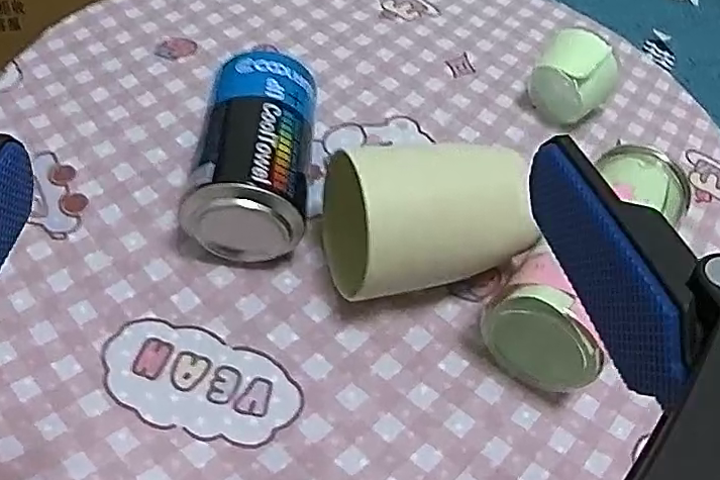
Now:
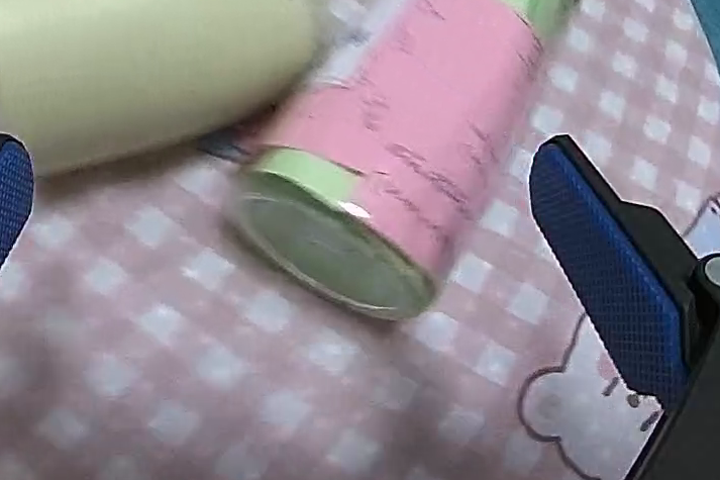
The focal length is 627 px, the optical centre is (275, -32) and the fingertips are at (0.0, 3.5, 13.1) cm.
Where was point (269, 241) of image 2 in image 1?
[495, 346]
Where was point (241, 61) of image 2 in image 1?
[494, 239]
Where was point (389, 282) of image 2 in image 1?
[571, 367]
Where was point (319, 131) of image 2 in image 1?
[552, 277]
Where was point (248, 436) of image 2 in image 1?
[473, 465]
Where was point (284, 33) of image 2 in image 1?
[515, 223]
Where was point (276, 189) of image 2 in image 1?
[527, 307]
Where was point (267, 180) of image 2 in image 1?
[522, 302]
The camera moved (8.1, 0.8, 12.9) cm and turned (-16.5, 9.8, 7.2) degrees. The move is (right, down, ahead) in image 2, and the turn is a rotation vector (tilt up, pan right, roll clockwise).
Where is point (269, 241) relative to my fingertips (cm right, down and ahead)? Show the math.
Same point in image 1: (495, 346)
Lens distortion: too large to triangulate
Depth: about 17.5 cm
Right of the camera: about -0.2 cm
Down from the camera: about 8.2 cm
From the fingertips = (right, down, depth) - fingertips = (-0.2, 8.2, 17.5) - (0.0, 3.5, 13.1) = (-0.2, 4.7, 4.4) cm
Between the fingers? no
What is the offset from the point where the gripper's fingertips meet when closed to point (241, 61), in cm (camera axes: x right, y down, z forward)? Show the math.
Same point in image 1: (494, 239)
Lens distortion: too large to triangulate
Depth: about 18.4 cm
Right of the camera = (x - centre x) * depth / focal length = (241 - 275) * 18.4 / 627 = -1.0 cm
Down from the camera = (y - centre y) * depth / focal length = (61 - (-32)) * 18.4 / 627 = 2.7 cm
From the fingertips = (right, down, depth) - fingertips = (-1.0, 2.7, 18.4) - (0.0, 3.5, 13.1) = (-1.0, -0.8, 5.3) cm
Between the fingers? no
